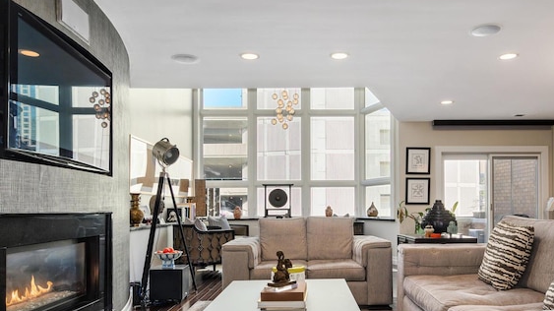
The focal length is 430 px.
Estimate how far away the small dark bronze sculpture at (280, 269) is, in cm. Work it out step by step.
Endpoints: (282, 251), (273, 287)
Real size ≈ 22.6 cm
Apparent size = √((282 - 273)² + (287 - 251)²) = 37 px
Depth = focal length · real size / apparent size = 430 · 22.6 / 37 = 262.6 cm
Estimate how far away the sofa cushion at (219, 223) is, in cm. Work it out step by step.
Endpoints: (207, 225), (230, 225)
Real size ≈ 35.0 cm
Apparent size = 230 - 207 = 23 px
Depth = focal length · real size / apparent size = 430 · 35.0 / 23 = 654.3 cm
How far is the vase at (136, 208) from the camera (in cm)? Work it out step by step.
Endpoints: (136, 193), (136, 226)
Real size ≈ 36.5 cm
Apparent size = 226 - 193 = 33 px
Depth = focal length · real size / apparent size = 430 · 36.5 / 33 = 475.6 cm
